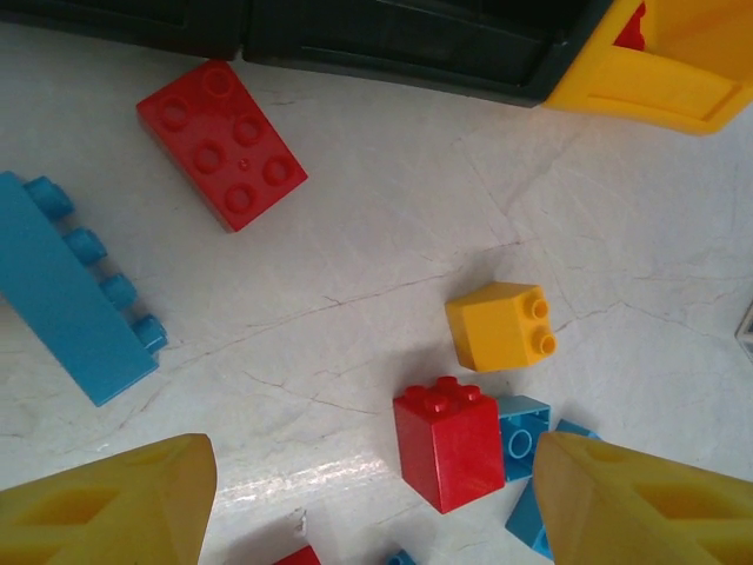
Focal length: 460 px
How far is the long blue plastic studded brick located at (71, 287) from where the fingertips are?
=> 3.6 inches
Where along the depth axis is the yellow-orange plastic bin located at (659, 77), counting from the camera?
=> 7.8 inches
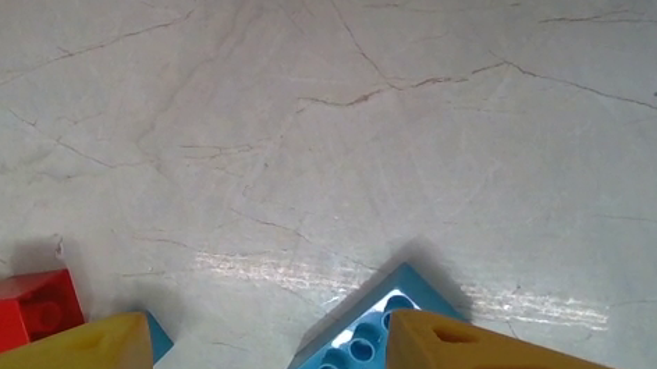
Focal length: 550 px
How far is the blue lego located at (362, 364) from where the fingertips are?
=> 4.1 inches
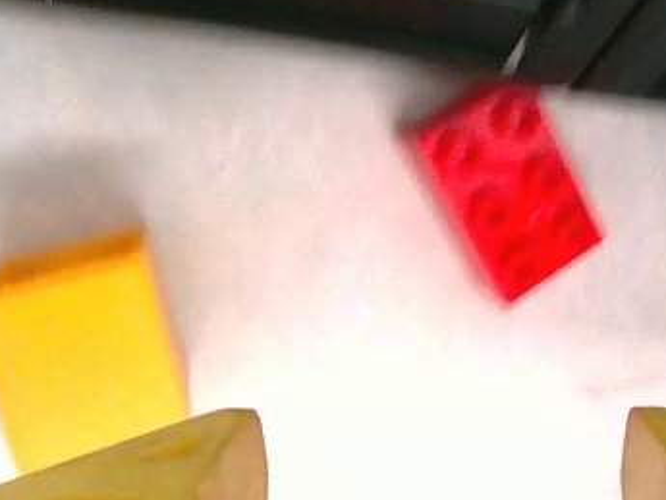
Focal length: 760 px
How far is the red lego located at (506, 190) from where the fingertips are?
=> 3.6 inches
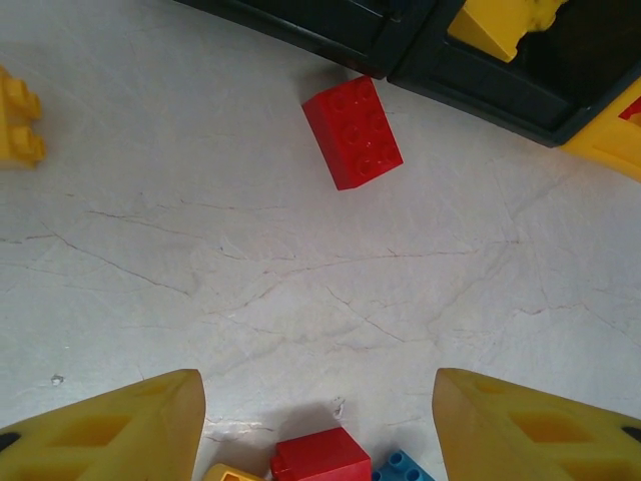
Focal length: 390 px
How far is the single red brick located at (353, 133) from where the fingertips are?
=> 5.1 inches
